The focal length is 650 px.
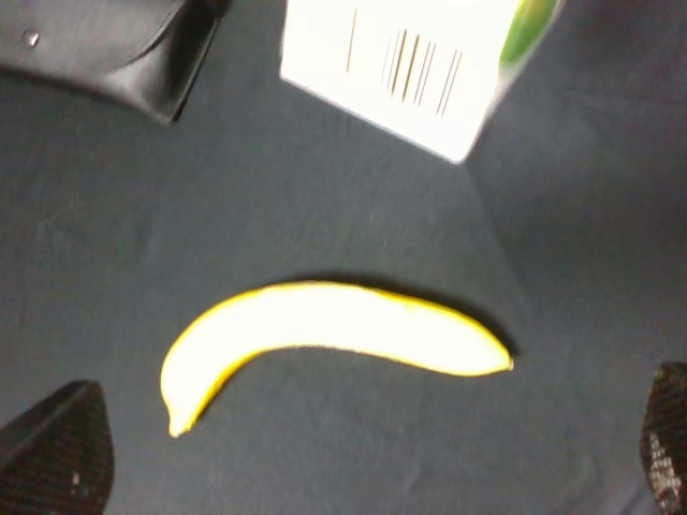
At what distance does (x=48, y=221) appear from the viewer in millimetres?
389

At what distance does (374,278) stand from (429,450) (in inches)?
3.84

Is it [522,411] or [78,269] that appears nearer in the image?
[522,411]

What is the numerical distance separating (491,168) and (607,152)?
0.06 metres

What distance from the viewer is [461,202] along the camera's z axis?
36.7 centimetres

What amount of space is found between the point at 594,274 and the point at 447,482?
0.449 ft

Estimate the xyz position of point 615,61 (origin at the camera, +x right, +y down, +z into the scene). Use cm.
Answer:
(15.2, -10.7, 36.6)

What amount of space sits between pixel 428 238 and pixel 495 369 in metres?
0.08

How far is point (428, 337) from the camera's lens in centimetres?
33.5

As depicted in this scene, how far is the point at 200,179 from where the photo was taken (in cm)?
38.3

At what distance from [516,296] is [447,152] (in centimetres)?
8.9

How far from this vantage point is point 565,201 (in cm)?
36.1

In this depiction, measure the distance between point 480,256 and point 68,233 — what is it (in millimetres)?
240

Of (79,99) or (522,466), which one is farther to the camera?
(79,99)

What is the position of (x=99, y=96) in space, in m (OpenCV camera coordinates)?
(-0.143, -0.093, 0.387)

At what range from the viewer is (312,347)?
1.200 feet

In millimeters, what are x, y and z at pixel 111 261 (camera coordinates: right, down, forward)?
(-135, 4, 383)

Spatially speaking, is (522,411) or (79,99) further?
(79,99)

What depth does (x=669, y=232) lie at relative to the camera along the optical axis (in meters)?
0.35

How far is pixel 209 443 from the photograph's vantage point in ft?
1.20

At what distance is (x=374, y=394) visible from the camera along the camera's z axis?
360 millimetres
